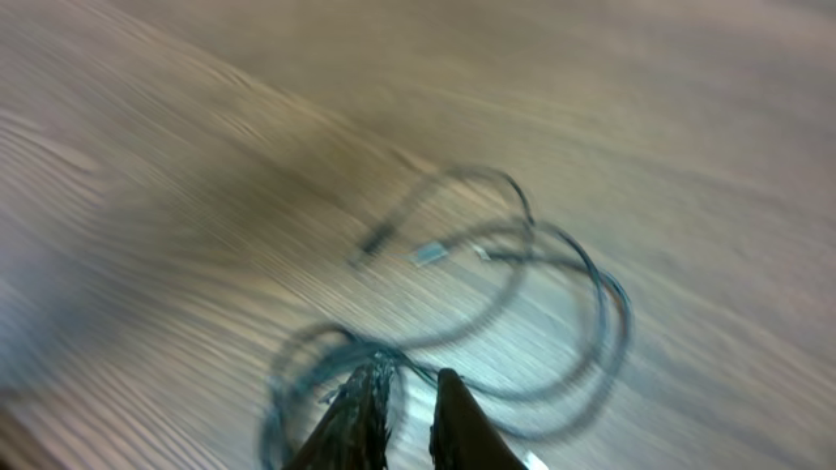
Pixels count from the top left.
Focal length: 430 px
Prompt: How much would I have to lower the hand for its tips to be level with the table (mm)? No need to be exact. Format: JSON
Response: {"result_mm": 223}

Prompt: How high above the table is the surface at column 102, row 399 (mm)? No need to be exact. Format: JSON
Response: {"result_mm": 0}

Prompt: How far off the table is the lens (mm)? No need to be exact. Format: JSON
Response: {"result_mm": 323}

